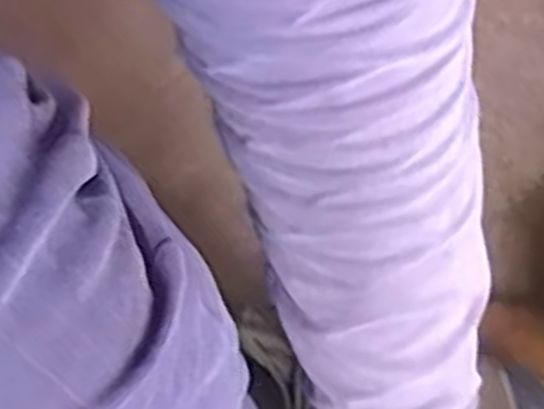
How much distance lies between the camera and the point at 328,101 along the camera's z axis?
12.63 inches

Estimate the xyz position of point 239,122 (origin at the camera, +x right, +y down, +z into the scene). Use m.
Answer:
(-0.010, -0.028, 0.350)

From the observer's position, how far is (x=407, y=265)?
340mm

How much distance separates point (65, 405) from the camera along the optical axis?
0.174 m

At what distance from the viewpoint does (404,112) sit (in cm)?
32.1

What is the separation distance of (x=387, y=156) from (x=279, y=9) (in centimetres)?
5.9

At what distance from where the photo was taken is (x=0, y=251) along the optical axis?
6.60 inches

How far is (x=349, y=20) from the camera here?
307 mm

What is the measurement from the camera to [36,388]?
0.549 ft

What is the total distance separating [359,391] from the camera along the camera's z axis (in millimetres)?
373

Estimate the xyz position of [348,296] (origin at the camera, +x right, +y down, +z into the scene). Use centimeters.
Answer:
(2.8, 3.3, 35.5)

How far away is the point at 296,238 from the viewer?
0.358 m

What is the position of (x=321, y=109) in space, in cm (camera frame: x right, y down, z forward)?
(1.7, -3.0, 32.4)
